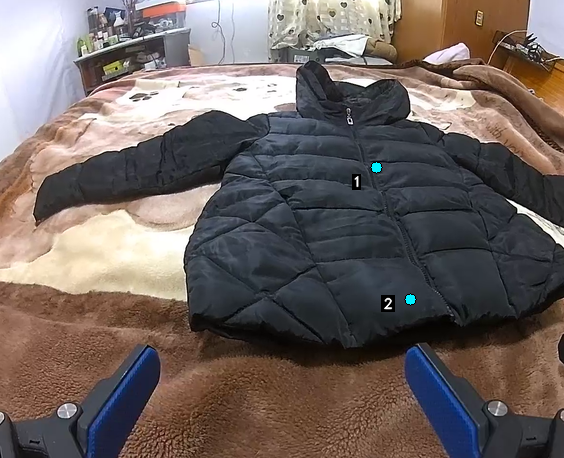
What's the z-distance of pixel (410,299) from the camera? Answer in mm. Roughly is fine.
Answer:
It's 240 millimetres away.
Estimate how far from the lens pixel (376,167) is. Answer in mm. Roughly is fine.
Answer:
Its depth is about 466 millimetres.
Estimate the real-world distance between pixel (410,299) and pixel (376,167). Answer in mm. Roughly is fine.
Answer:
Straight line: 283 millimetres.
